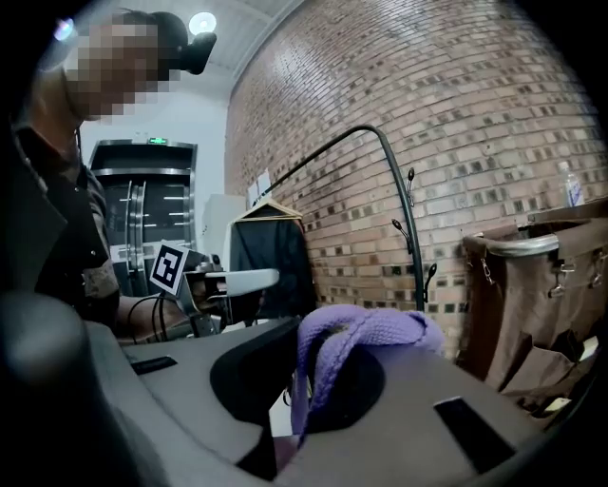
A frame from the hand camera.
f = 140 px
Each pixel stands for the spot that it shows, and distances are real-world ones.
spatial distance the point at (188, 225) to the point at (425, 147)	288.9 centimetres
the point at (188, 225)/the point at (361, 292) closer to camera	The point at (361, 292)
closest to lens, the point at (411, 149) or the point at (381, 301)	The point at (411, 149)
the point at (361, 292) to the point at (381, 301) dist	11.8 centimetres
